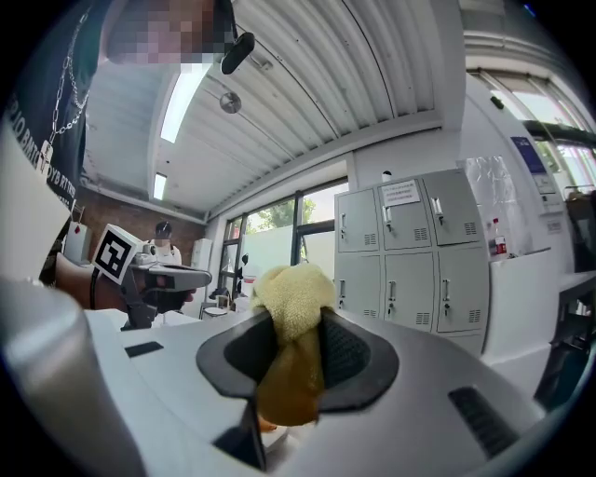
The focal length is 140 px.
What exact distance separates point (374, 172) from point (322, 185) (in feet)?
3.025

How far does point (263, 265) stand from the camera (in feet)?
8.505

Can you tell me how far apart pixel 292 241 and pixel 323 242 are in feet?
1.527

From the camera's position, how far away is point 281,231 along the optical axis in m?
2.481

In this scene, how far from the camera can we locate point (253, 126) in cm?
146.6

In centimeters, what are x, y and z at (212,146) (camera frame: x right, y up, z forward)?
(-130.6, 137.0, 172.0)

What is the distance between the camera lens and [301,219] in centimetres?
223.5

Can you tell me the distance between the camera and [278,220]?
262.5 centimetres

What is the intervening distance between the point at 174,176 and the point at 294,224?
2.800m

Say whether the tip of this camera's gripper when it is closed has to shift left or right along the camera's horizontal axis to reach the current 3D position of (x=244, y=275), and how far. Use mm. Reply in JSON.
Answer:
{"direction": "left", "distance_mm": 749}

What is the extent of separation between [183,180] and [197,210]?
5.693 ft

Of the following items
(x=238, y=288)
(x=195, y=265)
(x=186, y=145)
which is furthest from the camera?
(x=195, y=265)

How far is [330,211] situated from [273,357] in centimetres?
201.0

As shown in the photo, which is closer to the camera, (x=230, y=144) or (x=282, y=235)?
(x=230, y=144)

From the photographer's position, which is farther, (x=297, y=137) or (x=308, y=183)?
(x=308, y=183)

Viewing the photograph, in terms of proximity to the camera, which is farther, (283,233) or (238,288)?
(238,288)

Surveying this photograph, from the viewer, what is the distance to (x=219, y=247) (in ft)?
12.100

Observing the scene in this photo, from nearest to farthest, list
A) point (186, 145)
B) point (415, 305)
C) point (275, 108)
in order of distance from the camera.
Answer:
1. point (415, 305)
2. point (275, 108)
3. point (186, 145)

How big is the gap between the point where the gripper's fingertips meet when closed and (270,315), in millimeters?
27

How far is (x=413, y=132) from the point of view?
3.577ft

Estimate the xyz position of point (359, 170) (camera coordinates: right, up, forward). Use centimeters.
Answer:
(69.6, 76.6, 144.6)

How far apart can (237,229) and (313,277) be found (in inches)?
151.35

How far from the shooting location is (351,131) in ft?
4.847

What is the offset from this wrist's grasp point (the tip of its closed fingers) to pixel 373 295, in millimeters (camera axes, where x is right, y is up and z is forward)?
(438, -285, 613)

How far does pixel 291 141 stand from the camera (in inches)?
68.13

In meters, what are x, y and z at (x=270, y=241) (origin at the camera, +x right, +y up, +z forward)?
(-0.536, -0.089, 2.610)

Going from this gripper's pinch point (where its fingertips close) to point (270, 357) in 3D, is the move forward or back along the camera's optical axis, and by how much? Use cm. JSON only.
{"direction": "back", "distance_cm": 2.4}
